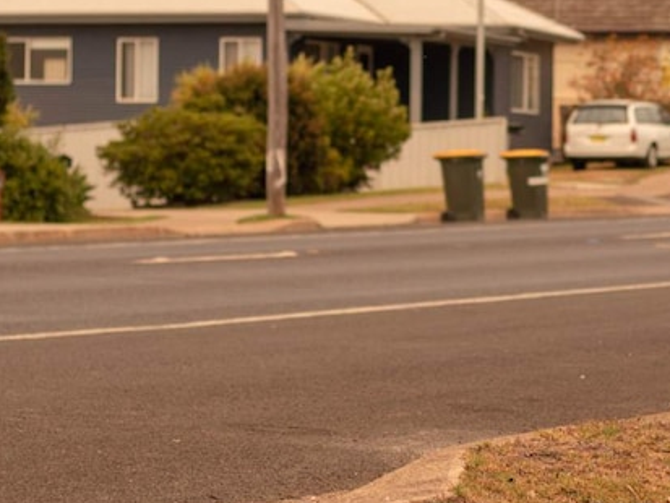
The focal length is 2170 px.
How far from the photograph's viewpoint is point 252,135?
36035 millimetres

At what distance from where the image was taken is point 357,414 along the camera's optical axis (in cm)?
1034

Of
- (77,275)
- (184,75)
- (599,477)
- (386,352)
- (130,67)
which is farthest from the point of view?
(130,67)

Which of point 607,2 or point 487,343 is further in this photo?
point 607,2

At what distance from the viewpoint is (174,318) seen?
1506 cm

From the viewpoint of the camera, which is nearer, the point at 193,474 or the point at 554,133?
the point at 193,474

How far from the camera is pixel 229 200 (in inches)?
1445

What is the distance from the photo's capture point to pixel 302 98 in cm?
3728

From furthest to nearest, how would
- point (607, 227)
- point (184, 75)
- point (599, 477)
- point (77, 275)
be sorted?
point (184, 75)
point (607, 227)
point (77, 275)
point (599, 477)

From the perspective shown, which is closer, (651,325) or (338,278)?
(651,325)

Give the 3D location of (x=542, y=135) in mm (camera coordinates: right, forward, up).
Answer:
(5677, 59053, 3174)

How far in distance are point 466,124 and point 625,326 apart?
104 ft

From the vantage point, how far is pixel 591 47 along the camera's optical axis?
67.6 meters

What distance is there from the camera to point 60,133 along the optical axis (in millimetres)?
33680

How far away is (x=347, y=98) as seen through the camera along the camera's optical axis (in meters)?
39.3

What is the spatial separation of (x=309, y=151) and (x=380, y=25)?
11103 mm

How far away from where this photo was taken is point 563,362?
41.8 feet

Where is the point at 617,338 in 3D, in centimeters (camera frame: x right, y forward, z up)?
(186, 1421, -57)

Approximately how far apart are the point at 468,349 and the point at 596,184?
3099 centimetres

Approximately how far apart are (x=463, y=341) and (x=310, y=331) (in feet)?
3.55

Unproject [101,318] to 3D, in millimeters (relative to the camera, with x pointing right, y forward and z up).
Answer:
(-1598, 14994, -460)

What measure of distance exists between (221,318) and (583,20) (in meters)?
56.1

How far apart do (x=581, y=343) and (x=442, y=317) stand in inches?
70.1
